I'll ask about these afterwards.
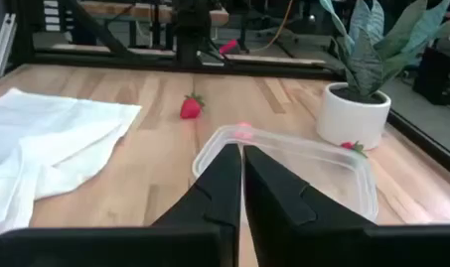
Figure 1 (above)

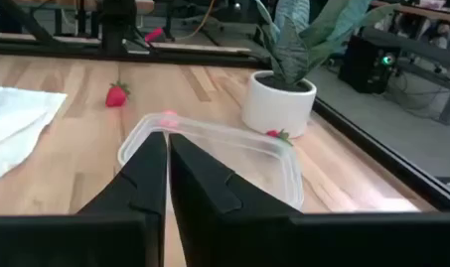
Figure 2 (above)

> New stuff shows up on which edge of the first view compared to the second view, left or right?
Left
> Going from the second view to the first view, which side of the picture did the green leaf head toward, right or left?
Right
